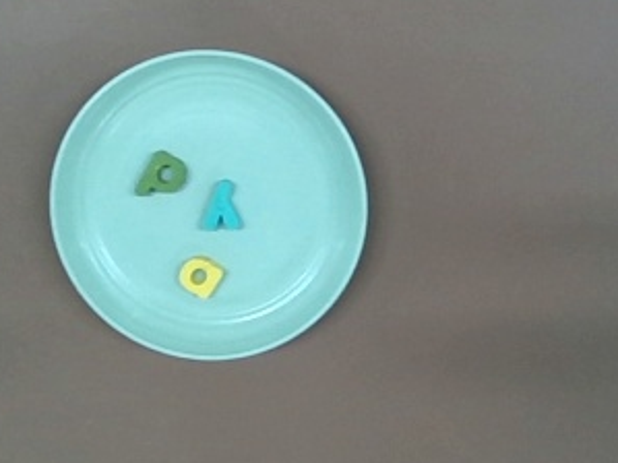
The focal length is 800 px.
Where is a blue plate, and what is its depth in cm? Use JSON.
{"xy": [232, 116], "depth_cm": 50.8}
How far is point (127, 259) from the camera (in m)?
0.527
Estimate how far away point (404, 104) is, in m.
0.511
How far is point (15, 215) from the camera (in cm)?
53.0
